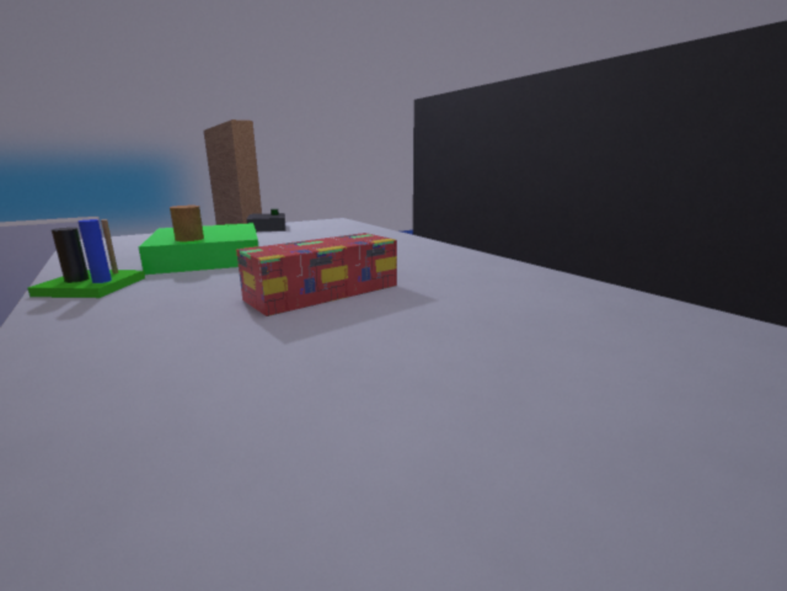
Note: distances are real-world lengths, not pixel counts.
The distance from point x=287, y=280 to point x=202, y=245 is 9 inches.
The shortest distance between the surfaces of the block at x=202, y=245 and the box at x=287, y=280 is 5 inches.
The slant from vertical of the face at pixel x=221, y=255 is 0°.
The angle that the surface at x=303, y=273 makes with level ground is 90°.
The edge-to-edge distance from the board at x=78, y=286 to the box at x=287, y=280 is 6 inches.
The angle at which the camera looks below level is 18°.
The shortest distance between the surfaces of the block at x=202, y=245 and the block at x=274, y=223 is 5 inches.
